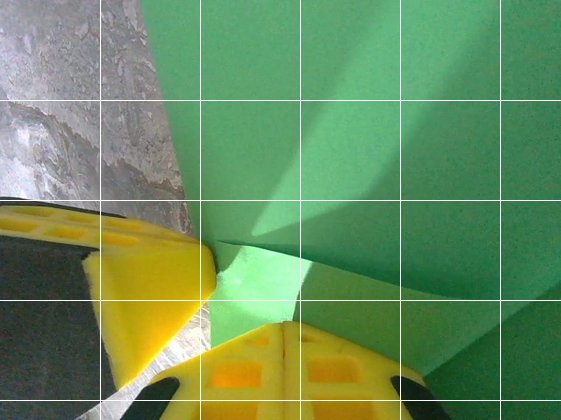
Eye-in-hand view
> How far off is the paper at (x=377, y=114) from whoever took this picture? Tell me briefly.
The paper at (x=377, y=114) sits 2.5in from the camera.
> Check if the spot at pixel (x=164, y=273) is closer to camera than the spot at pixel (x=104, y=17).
yes
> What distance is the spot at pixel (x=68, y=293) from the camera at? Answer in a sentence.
The spot at pixel (x=68, y=293) has a depth from the camera of 3.0in.
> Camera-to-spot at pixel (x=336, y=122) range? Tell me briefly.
The depth of the spot at pixel (x=336, y=122) is 2.7in.
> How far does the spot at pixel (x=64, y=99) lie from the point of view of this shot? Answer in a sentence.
From the lens, the spot at pixel (x=64, y=99) is about 6.8in away.
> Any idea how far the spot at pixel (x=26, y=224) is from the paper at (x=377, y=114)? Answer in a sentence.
The Euclidean distance from the spot at pixel (x=26, y=224) to the paper at (x=377, y=114) measures 3.6in.
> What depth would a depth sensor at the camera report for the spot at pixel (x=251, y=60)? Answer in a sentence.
The estimated depth of the spot at pixel (x=251, y=60) from the camera is 3.2in.
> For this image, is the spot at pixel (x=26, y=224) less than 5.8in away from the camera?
yes
